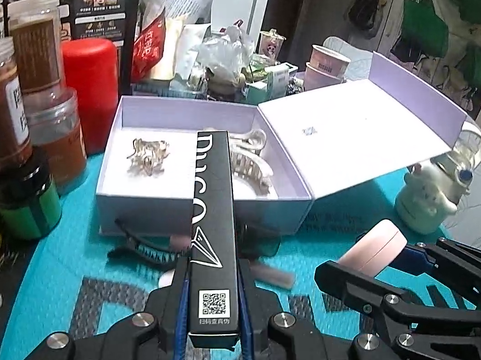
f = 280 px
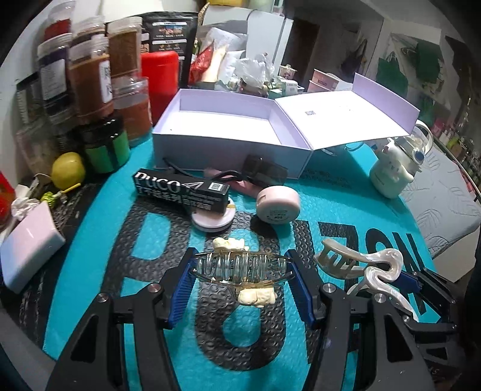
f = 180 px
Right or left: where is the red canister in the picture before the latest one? left
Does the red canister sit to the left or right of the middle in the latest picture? left
